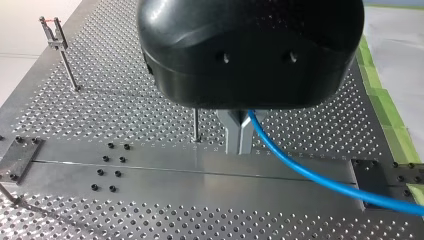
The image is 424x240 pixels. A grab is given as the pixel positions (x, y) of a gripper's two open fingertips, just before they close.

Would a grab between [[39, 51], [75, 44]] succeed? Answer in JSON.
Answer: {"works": false, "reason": "misses"}

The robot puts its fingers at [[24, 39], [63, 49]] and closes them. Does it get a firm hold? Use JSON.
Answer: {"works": false, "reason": "misses"}

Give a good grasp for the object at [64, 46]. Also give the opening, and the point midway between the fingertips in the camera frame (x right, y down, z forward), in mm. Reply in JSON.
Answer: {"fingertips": [[41, 39], [69, 33]], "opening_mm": 51, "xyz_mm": [-308, -176, 593]}

